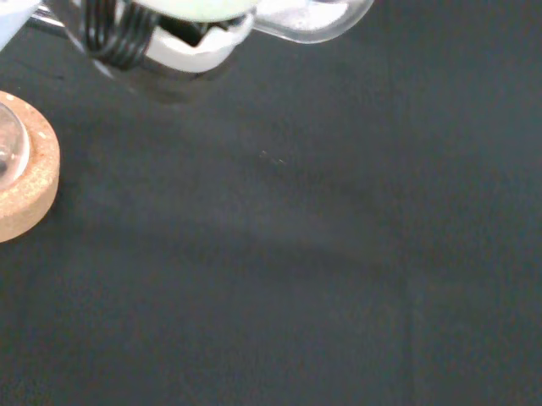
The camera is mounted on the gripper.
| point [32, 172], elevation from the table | 3.0 centimetres |
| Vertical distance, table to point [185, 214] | 0.0 centimetres |
